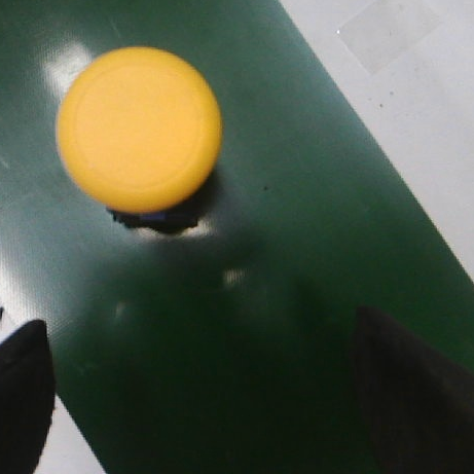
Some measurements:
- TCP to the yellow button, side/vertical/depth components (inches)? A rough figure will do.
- 1 in left / 2 in up / 0 in forward
